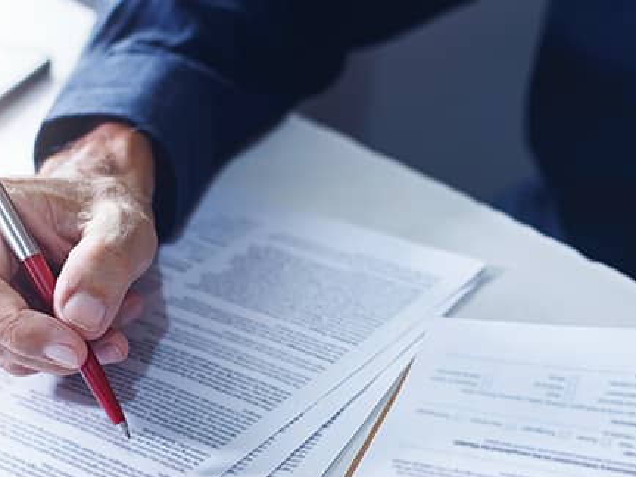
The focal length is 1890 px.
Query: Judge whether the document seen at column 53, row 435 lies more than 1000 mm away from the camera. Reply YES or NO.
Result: NO
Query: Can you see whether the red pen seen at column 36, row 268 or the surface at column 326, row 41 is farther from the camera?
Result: the surface at column 326, row 41
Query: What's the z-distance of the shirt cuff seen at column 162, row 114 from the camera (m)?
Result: 0.801 m
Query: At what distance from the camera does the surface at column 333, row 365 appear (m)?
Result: 0.716 m
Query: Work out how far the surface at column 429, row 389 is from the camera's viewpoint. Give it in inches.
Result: 27.4 in
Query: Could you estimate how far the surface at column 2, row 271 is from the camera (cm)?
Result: 71.0 cm
